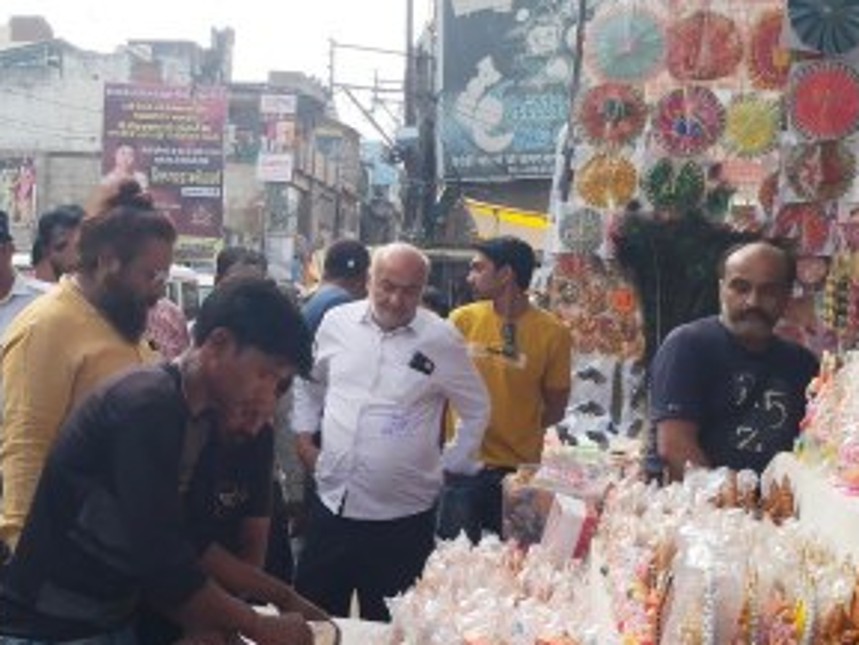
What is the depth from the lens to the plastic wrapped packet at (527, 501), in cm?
491.0
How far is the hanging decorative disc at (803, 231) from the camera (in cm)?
624.2
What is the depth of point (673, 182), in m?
7.137
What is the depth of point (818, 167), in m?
6.137
